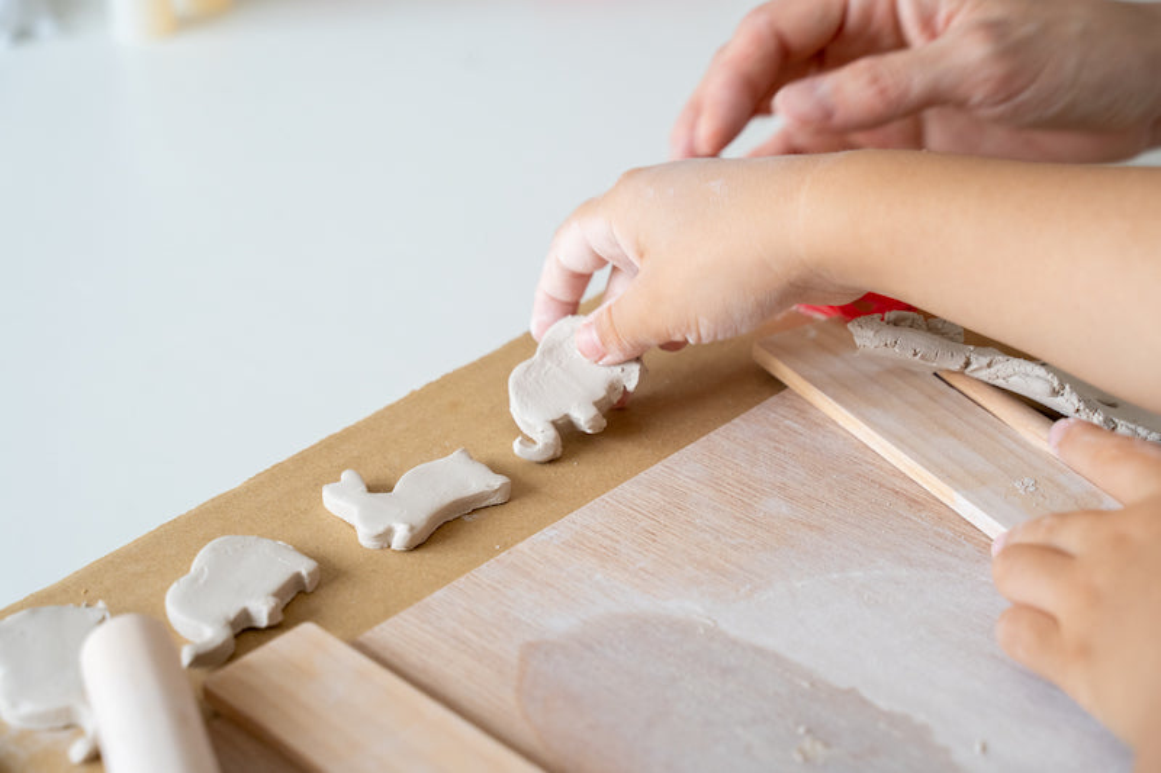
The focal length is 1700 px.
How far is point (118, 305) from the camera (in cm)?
64.3
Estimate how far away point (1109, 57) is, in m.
0.573
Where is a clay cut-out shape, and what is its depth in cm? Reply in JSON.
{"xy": [415, 501], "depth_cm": 48.4}
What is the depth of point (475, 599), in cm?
45.4
